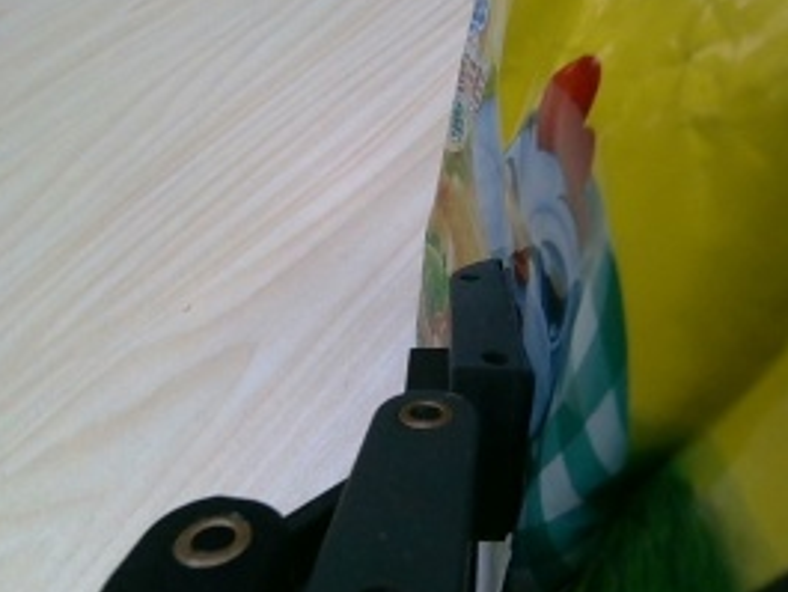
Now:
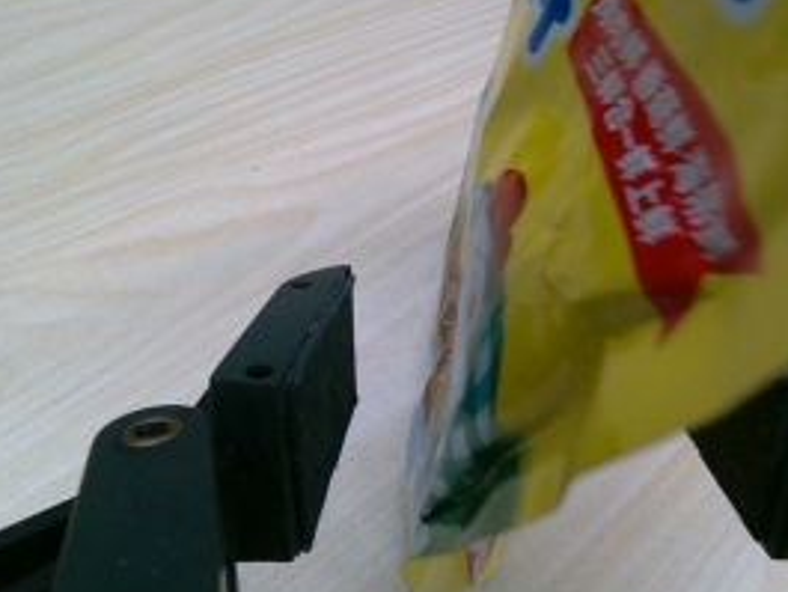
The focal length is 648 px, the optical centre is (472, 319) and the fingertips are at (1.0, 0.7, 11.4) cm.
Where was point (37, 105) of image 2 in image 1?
out of view
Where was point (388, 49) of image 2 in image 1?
[313, 110]
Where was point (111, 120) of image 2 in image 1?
[40, 291]
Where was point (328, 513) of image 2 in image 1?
out of view
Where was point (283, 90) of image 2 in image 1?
[208, 199]
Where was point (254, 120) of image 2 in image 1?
[181, 247]
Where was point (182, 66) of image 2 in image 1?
[104, 203]
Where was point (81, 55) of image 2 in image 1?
[5, 221]
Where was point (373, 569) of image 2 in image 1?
out of view
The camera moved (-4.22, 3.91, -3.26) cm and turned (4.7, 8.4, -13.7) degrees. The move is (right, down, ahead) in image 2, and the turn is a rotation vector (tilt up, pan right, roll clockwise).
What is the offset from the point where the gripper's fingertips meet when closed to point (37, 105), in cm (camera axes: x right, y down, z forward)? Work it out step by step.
Same point in image 1: out of view, so can't triangulate
Estimated depth ≈ 22.0 cm
Right of the camera ≈ -15.0 cm
Down from the camera ≈ -7.3 cm
Offset = (right, down, depth) - fingertips = (-15.0, -7.3, 22.0) - (1.0, 0.7, 11.4) = (-16.0, -8.0, 10.6) cm
Would the fingertips close on that exact spot? no
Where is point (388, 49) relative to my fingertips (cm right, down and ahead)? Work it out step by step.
Same point in image 1: (313, 110)
Lens distortion: small
Without the rotation = (313, 110) rotated by (-4.7, -8.4, 13.7) degrees = (264, 116)
Shift in x = 264 - 388 = -124 px
Pixels from centre = 264 - 472 = -208 px
Depth = (focal length · move right - pixels from centre · move ahead) / shift = (648 · (-4.22) - (-208) · (-3.26)) / (-124) = (-2734.56 - 678.08) / (-124) = -3412.64 / (-124) = 27.5 cm
Right of the camera = (x - centre x) · depth / focal length = (388 - 472) · 27.5 / 648 = -3.6 cm
Down from the camera = (y - centre y) · depth / focal length = (49 - 319) · 27.5 / 648 = -11.5 cm
Offset = (right, down, depth) - fingertips = (-3.6, -11.5, 27.5) - (1.0, 0.7, 11.4) = (-4.6, -12.2, 16.1) cm
Would the fingertips close on that exact spot? no
